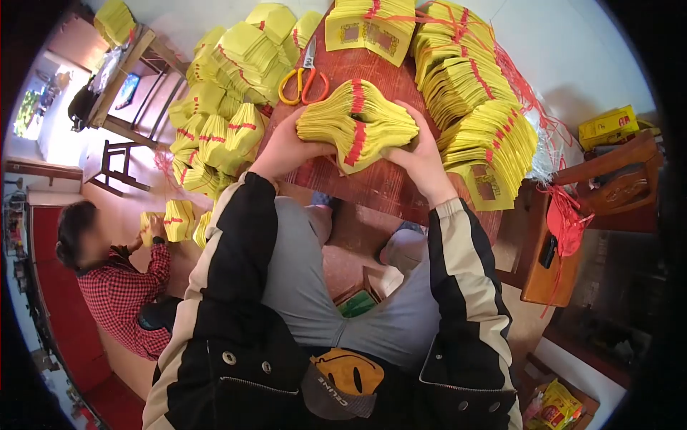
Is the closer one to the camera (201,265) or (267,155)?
(201,265)

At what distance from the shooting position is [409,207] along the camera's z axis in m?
0.45

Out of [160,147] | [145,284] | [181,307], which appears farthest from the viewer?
[160,147]

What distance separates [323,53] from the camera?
0.44 meters

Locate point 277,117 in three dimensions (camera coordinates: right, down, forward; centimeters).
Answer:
(-13.3, -22.1, 44.1)

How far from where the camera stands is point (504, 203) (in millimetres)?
339

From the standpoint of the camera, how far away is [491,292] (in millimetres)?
264

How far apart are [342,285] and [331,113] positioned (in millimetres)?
756

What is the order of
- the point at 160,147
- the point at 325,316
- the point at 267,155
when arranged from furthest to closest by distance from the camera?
the point at 160,147
the point at 325,316
the point at 267,155

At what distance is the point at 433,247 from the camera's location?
32.0 cm

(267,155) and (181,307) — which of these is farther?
(267,155)

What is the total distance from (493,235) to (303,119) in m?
0.51

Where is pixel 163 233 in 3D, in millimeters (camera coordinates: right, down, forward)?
(-855, 83, 824)

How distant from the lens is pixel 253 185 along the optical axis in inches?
12.75

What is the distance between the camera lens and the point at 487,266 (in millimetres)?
272

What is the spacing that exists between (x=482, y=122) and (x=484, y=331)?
1.146ft

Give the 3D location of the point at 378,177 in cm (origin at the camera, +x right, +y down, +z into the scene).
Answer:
(8.6, -8.4, 44.9)

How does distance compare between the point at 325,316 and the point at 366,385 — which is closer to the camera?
the point at 366,385

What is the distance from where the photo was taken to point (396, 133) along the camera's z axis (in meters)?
0.32

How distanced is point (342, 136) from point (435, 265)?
24.9cm

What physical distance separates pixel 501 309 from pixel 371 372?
233mm

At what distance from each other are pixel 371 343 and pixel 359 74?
60.4 cm

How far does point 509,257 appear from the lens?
913 millimetres
